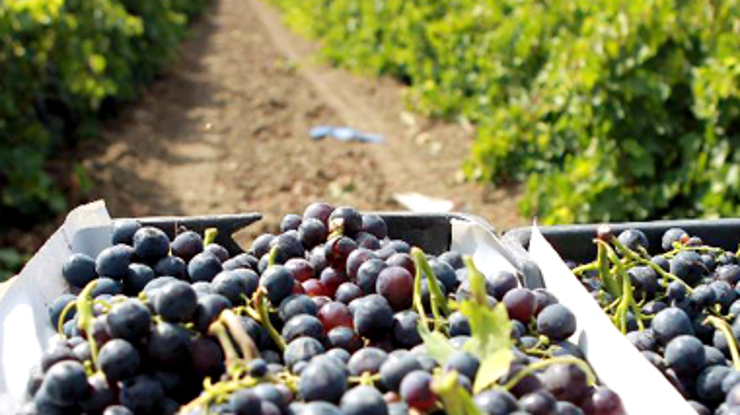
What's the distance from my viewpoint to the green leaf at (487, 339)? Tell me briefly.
In camera coordinates, the green leaf at (487, 339) has a depth of 32.4cm.
